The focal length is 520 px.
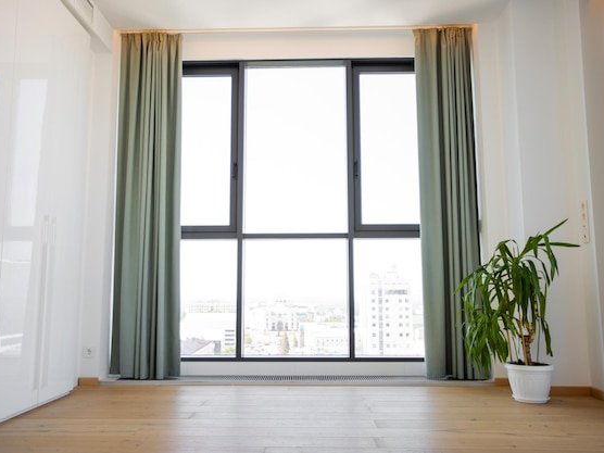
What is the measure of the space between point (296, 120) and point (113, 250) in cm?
171

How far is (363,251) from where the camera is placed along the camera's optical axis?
12.9 feet

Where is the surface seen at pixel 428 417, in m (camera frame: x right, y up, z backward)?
(0.65, -0.98, -2.65)

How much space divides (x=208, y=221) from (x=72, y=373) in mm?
1401

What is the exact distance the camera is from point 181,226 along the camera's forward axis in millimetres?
3915

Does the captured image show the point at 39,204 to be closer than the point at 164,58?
Yes

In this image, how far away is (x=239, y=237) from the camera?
12.8ft

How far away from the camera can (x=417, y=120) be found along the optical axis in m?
3.82

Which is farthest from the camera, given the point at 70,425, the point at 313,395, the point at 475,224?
the point at 475,224

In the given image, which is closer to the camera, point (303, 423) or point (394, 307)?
point (303, 423)

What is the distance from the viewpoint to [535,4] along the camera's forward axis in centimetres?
351

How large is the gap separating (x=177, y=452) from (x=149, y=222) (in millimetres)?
1953

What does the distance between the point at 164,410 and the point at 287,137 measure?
87.6 inches

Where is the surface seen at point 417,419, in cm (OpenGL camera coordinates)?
(58, -97, -260)

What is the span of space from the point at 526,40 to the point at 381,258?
1.80m

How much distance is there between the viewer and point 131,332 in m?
3.59

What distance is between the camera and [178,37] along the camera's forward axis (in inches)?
153

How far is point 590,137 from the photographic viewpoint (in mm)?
3218

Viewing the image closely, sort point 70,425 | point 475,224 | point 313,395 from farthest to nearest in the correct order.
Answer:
point 475,224
point 313,395
point 70,425

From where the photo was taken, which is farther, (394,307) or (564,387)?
(394,307)

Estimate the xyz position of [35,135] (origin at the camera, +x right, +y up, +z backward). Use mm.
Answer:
(-1475, 505, -2824)

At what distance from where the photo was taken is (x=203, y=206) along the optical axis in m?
3.96

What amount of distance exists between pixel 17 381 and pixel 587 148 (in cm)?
353
